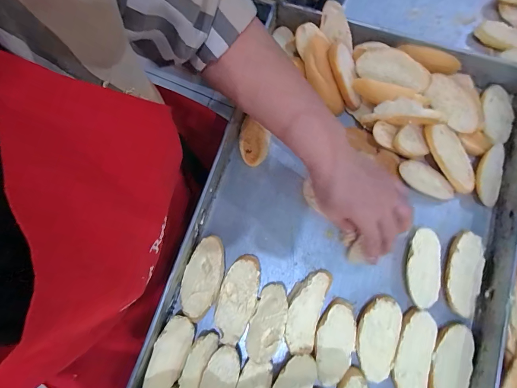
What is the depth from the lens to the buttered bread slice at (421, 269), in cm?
35.6
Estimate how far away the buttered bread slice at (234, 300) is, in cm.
36.6
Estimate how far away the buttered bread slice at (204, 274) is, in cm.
37.2
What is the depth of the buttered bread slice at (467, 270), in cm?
35.5
